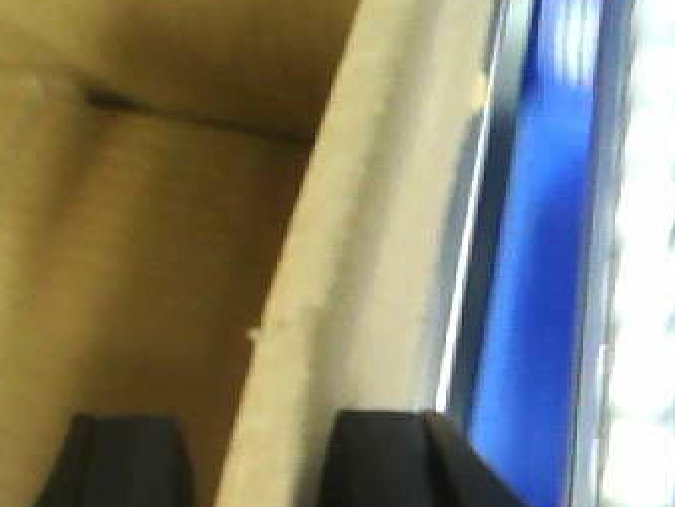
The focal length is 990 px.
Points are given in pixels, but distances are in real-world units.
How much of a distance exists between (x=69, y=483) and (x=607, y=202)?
1.135 feet

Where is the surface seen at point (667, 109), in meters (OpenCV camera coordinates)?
(0.141, -0.062, 0.441)

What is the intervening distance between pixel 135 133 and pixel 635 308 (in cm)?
19.6

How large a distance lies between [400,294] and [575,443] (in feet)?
0.746

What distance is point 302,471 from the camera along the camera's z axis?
3.74 inches

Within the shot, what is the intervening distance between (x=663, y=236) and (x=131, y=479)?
0.336 meters

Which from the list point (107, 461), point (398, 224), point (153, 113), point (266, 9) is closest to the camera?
point (107, 461)

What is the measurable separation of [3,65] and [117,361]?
0.396ft

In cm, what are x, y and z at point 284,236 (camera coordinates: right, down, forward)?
(-1.7, -0.6, 32.3)

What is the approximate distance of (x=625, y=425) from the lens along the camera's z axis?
366 mm

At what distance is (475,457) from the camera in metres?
0.102

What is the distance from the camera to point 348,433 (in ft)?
0.346

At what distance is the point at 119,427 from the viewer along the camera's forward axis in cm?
10.3

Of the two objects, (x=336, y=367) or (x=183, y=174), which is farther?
(x=183, y=174)

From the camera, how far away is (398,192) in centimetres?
13.6

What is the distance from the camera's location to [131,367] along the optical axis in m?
0.297

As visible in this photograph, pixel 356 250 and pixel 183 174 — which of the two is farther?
pixel 183 174

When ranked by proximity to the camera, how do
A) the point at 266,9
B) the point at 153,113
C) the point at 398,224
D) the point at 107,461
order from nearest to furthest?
the point at 107,461 < the point at 398,224 < the point at 266,9 < the point at 153,113

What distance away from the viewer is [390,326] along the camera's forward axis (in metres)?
0.156

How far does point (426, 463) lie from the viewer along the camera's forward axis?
10.2 cm

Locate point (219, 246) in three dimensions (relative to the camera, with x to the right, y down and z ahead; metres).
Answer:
(-0.038, -0.002, 0.319)

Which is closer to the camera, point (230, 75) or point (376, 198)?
point (376, 198)

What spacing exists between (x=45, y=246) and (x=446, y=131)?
0.567 feet
